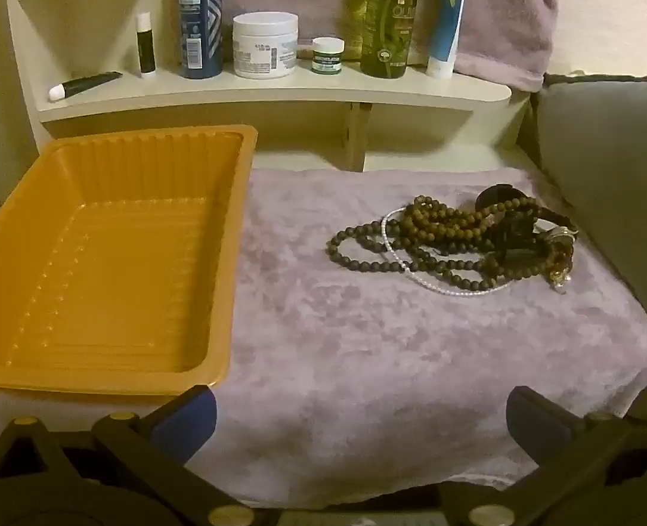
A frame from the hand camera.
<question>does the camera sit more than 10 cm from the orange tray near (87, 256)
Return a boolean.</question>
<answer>true</answer>
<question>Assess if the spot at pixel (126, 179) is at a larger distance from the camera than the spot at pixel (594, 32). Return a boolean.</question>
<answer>false</answer>
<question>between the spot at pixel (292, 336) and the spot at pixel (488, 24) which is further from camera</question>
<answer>spot at pixel (488, 24)</answer>
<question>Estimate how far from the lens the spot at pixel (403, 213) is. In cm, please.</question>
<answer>40</answer>
